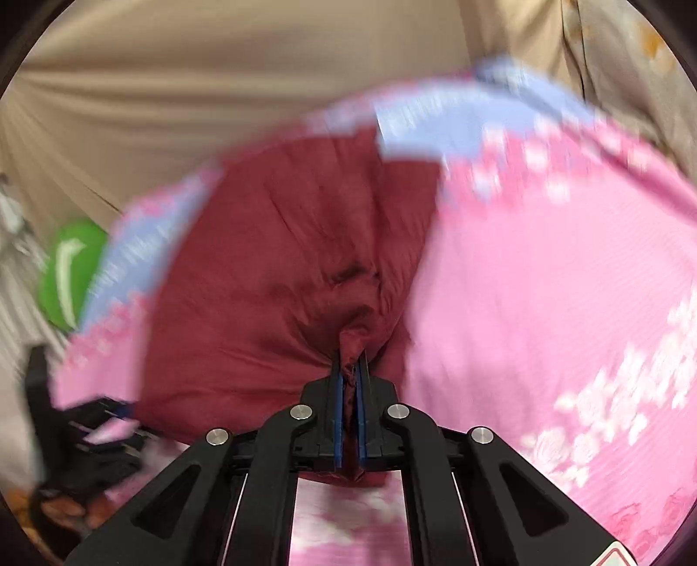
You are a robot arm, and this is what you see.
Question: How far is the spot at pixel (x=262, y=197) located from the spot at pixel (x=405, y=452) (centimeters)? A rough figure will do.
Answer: 26

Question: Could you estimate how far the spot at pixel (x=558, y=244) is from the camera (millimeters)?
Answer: 186

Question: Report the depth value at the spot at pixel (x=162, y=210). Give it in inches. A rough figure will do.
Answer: 21

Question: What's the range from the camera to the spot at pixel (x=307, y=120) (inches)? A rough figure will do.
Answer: 18

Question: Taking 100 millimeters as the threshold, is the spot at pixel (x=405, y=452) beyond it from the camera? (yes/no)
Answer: No

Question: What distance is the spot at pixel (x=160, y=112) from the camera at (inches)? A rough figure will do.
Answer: 14

